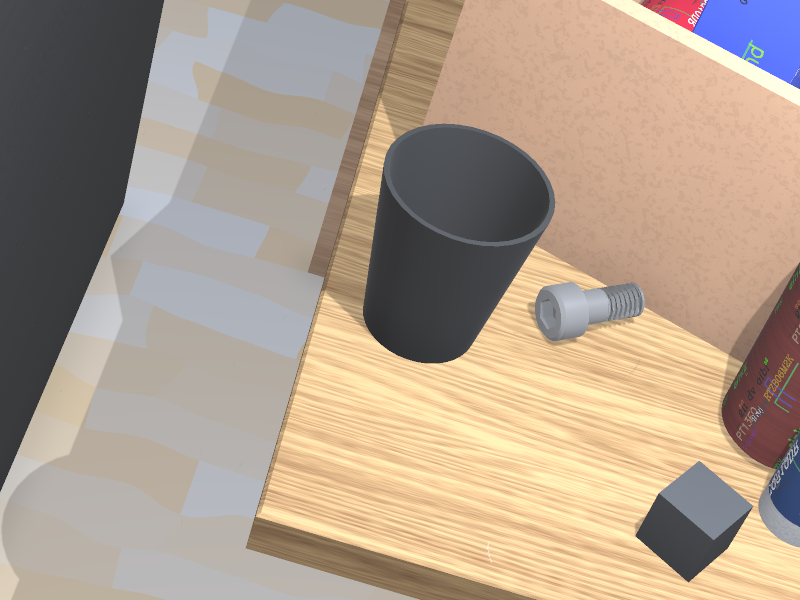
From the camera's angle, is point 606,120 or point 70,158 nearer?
point 606,120

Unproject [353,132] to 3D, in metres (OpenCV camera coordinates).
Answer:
(-0.046, -0.167, 1.881)

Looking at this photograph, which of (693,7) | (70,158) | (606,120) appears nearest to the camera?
(606,120)

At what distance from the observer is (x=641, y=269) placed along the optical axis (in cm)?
107.2

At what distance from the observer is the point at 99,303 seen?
1.913 m

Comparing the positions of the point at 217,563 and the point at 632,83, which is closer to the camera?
the point at 632,83

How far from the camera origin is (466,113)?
1.071 m

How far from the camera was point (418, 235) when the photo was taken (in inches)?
36.93

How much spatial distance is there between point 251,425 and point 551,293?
33.79 inches

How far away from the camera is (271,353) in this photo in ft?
6.311

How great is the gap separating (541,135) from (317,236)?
3.354 feet

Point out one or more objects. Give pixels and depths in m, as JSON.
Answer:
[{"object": "bolt", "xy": [584, 307], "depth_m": 1.032}]

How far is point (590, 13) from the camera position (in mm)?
995

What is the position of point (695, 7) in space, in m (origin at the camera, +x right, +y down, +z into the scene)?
(0.186, -0.184, 1.185)

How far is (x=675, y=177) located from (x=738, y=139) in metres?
0.047

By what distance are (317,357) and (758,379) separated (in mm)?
233

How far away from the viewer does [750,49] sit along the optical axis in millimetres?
997

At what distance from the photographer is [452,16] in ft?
4.064
